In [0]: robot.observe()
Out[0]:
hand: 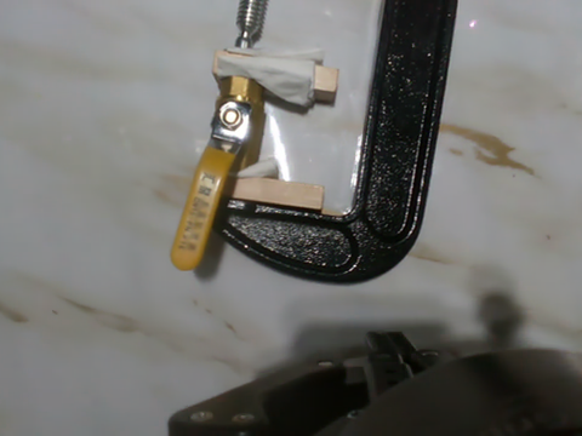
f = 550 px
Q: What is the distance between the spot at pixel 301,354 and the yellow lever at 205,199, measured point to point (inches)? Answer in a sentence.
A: The actual distance between the spot at pixel 301,354 and the yellow lever at 205,199 is close to 5.0 inches.
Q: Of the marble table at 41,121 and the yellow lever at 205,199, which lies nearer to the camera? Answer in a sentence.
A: Comparing the marble table at 41,121 and the yellow lever at 205,199, the smaller distance from the camera belongs to the yellow lever.
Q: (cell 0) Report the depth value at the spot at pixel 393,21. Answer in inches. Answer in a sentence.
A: Seen from the camera, the spot at pixel 393,21 lies at a depth of 13.6 inches.
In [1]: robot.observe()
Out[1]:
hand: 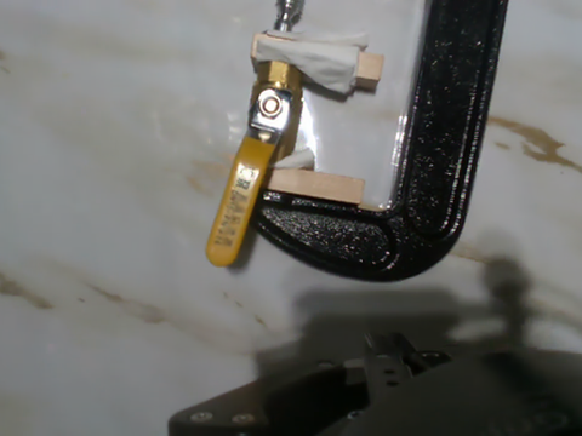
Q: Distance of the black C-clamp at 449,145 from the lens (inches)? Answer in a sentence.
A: From where the picture was taken, the black C-clamp at 449,145 is about 12.8 inches away.
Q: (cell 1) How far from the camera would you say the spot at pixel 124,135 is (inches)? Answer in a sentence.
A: Measured from the camera, the spot at pixel 124,135 is 13.5 inches away.
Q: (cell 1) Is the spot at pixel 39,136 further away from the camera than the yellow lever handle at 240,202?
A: Yes
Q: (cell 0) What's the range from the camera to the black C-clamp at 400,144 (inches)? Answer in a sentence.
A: In camera coordinates, the black C-clamp at 400,144 has a depth of 13.5 inches.
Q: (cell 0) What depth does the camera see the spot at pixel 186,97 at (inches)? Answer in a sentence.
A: The spot at pixel 186,97 appears at a camera distance of 14.0 inches.
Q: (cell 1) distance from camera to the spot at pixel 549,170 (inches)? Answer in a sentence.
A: The distance from the camera to the spot at pixel 549,170 is 13.2 inches.
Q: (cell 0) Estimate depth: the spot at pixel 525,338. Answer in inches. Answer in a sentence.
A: The z-distance from the camera to the spot at pixel 525,338 is 13.9 inches.
